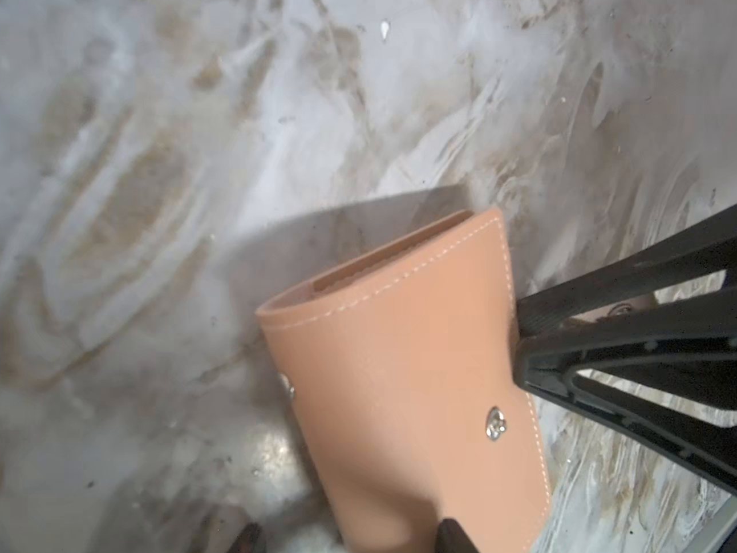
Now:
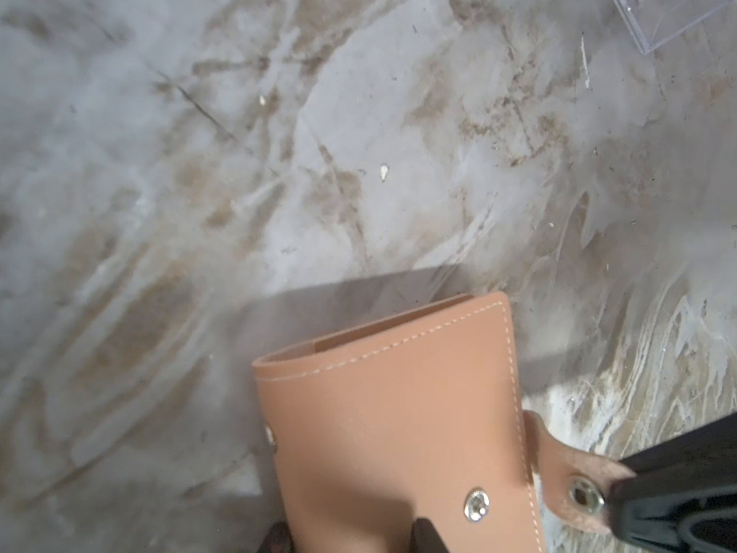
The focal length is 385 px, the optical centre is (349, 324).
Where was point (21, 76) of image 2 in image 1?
out of view
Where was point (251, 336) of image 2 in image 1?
[253, 215]
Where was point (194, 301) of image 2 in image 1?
[190, 175]
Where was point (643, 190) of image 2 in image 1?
[659, 63]
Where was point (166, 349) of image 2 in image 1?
[165, 227]
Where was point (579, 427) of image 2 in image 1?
hidden
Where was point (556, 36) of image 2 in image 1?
out of view
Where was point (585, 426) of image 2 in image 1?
hidden
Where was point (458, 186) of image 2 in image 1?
[465, 51]
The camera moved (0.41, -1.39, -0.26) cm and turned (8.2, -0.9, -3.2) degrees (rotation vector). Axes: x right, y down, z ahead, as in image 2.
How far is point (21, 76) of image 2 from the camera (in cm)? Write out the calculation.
Same point in image 1: out of view, so can't triangulate
Depth ≈ 7.0 cm
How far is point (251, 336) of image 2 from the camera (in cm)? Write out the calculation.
Same point in image 1: (253, 215)
Lens distortion: small, but non-square pixels can throw off triangulation
Depth ≈ 9.0 cm
